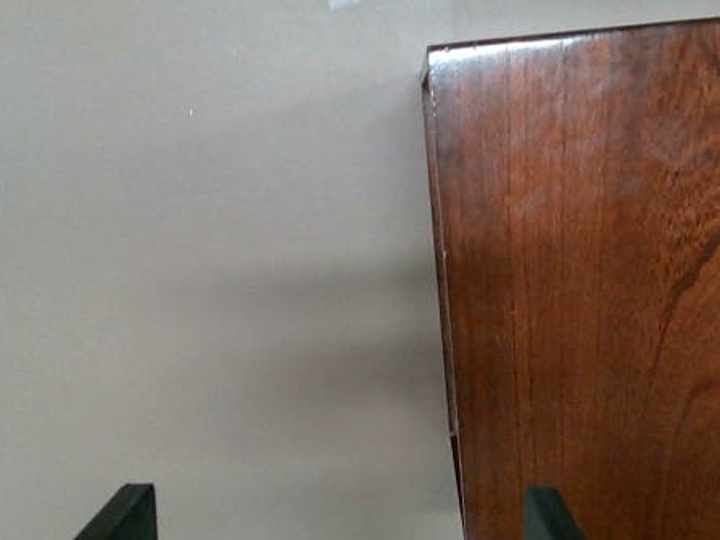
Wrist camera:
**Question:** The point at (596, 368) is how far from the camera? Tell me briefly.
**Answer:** Depth: 36.2cm.

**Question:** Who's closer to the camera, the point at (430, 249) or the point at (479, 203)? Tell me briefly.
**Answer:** the point at (479, 203)

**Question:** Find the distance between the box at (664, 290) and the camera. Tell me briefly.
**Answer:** Roughly 34.9cm.

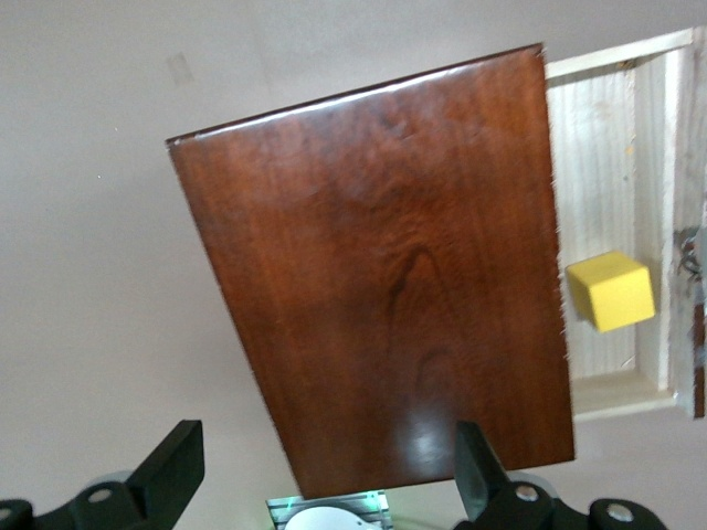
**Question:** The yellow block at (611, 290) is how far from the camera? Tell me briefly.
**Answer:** Depth: 35.7cm.

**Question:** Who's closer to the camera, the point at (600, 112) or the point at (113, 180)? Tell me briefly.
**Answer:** the point at (600, 112)

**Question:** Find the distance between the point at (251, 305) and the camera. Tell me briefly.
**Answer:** Roughly 33.6cm.

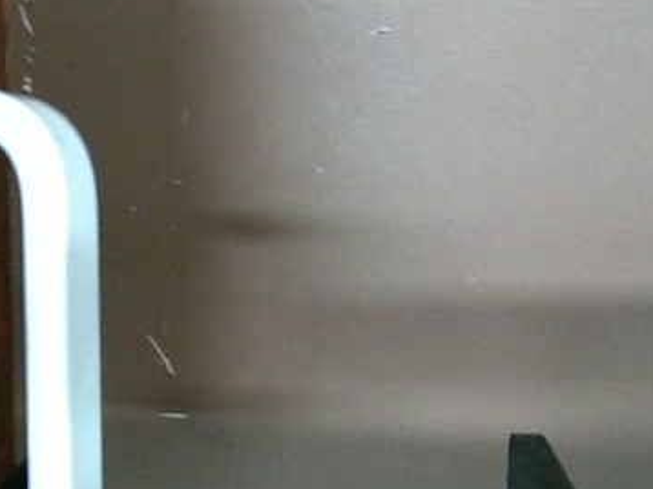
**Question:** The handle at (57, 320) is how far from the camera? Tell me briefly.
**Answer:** Depth: 11.6cm.

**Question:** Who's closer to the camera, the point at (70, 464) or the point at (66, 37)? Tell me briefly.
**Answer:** the point at (70, 464)

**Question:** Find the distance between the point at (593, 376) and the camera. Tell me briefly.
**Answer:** Roughly 25.7cm.

